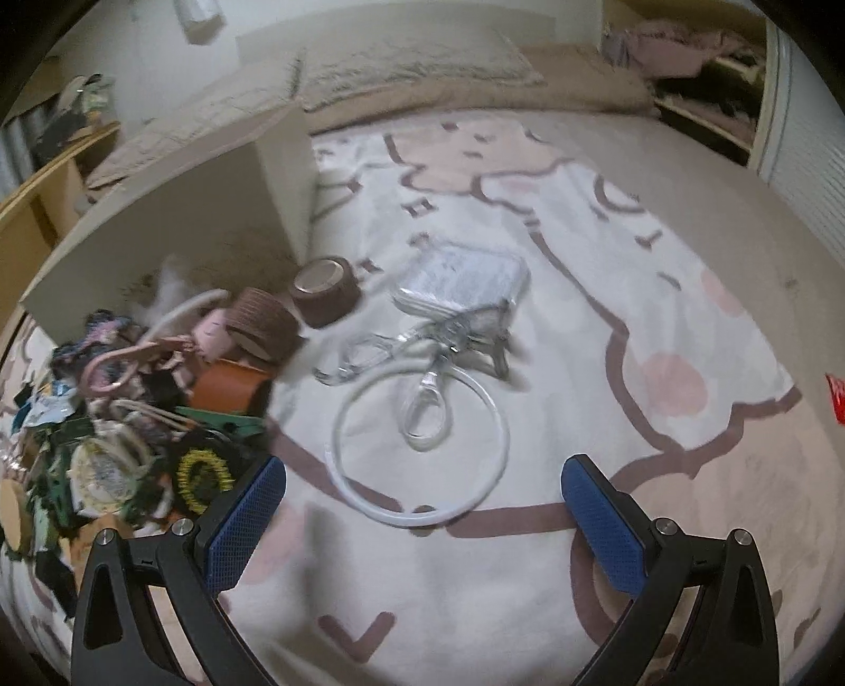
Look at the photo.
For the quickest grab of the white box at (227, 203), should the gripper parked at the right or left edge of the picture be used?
left
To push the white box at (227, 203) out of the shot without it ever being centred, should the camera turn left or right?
right
